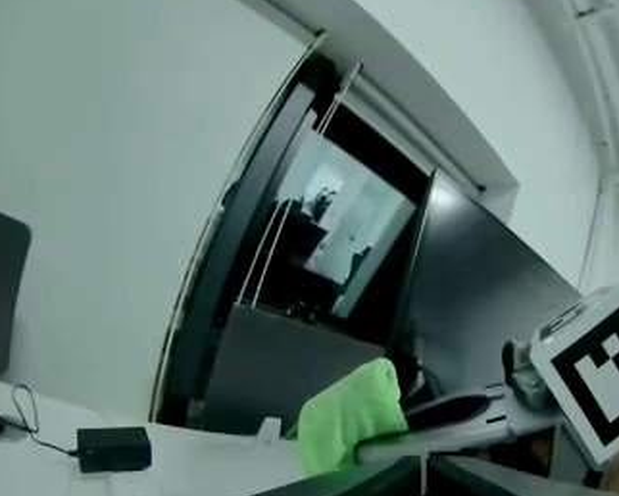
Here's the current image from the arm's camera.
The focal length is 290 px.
Input: How far from the camera would you say point 254,406 is in cm? A rough figure will do. Answer in a sentence.
Output: Looking through the camera, point 254,406 is about 51 cm away.
Input: Length of the straight line joining point 337,200 and point 254,406 in cm? A rough figure will do. Answer in a sentence.
Output: The direct distance between point 337,200 and point 254,406 works out to 68 cm.
Input: Can you measure point 237,272 to point 197,110 in cm? A rough figure will do. Answer in a sentence.
Output: Point 237,272 and point 197,110 sit about 41 cm from each other.
Input: How far does point 402,441 lie from the point of view of this shot in cm? A rough figure will do. Answer in a sentence.
Output: The distance between the lens and point 402,441 is 14 cm.
Input: what is distance of point 197,110 to the camera
Measure in cm. A rough figure will do. Answer in a sentence.
Output: Seen from the camera, point 197,110 lies at a depth of 71 cm.
Input: Along the viewing direction, how far away is point 337,200 in cm? A rough figure will do. Answer in a sentence.
Output: Point 337,200 has a depth from the camera of 99 cm.
Input: Could you tell me how far apart point 556,179 and point 402,441 really are in cm? A rough figure will do. Answer in a sentence.
Output: The 3D distance between point 556,179 and point 402,441 comes to 159 cm.
Input: I want to know how far point 556,179 is from the camera. Measure in cm. A rough figure will do. Answer in a sentence.
Output: Along the camera's viewing axis, point 556,179 is 112 cm out.
